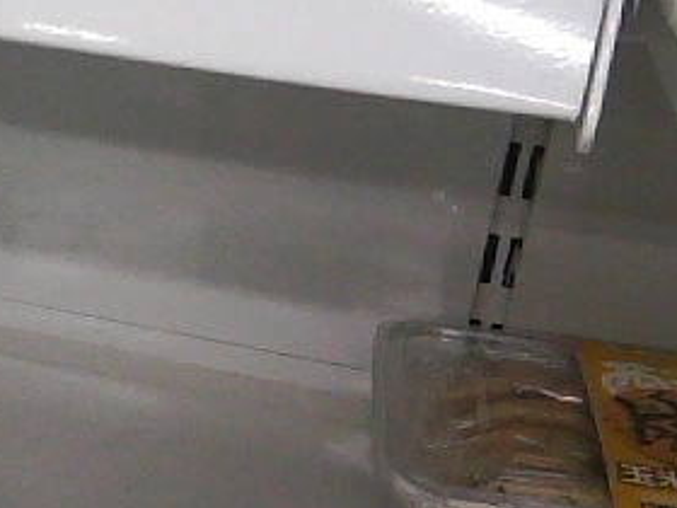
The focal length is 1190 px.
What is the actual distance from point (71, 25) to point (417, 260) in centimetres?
40.3

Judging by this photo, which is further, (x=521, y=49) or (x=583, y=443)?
(x=583, y=443)

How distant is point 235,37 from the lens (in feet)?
0.814

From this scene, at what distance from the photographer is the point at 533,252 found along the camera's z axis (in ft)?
2.061

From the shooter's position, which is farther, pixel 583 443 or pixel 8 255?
pixel 8 255

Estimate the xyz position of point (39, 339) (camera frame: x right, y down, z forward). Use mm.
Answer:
(-175, 50, 689)

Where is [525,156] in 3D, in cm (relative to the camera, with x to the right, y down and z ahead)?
(9.0, -4.7, 61.1)

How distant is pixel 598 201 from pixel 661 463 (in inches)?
7.06

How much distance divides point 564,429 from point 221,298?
240 mm

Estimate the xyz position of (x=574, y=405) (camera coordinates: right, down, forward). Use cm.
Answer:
(9.6, 6.3, 50.9)

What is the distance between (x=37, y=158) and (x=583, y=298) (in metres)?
0.300

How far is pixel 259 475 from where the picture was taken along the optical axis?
0.591 metres

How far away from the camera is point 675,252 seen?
2.019 feet

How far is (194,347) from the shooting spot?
26.76 inches

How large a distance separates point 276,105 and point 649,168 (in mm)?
182

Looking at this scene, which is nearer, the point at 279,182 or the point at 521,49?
the point at 521,49

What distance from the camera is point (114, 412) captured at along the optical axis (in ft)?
2.056

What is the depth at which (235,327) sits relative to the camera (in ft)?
2.208

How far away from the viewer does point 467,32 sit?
0.243 m

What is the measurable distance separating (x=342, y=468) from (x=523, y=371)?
4.73 inches

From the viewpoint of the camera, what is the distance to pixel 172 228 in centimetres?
65.6

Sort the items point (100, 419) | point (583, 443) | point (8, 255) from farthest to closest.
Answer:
1. point (8, 255)
2. point (100, 419)
3. point (583, 443)

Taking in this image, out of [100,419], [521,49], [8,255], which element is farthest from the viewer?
[8,255]
